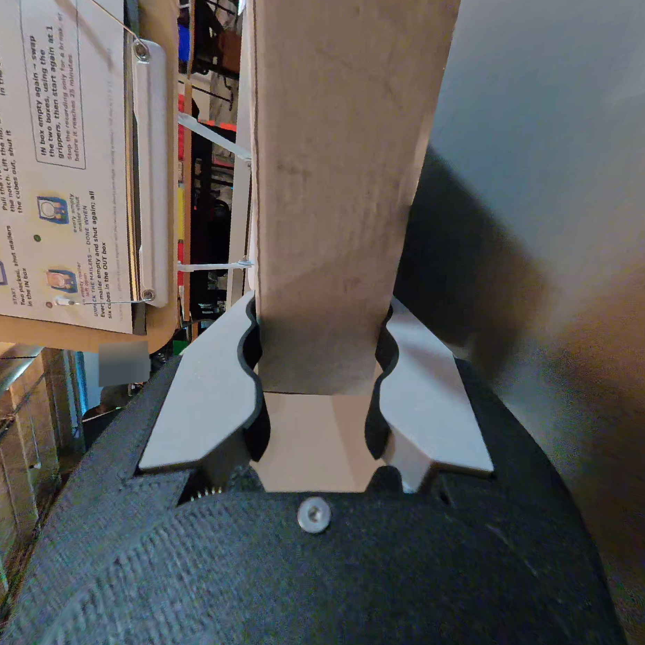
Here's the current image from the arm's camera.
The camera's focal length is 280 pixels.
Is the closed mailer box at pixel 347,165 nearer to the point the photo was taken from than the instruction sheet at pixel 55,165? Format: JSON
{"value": true}
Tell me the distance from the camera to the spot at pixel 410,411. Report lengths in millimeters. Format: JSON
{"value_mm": 74}
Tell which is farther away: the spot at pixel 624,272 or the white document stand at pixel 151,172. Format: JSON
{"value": "white document stand at pixel 151,172"}
